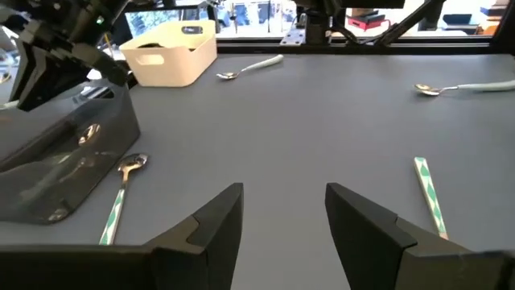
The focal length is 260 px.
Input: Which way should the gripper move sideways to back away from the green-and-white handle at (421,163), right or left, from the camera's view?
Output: Left
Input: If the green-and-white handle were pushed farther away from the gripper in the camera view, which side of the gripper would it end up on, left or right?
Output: Right
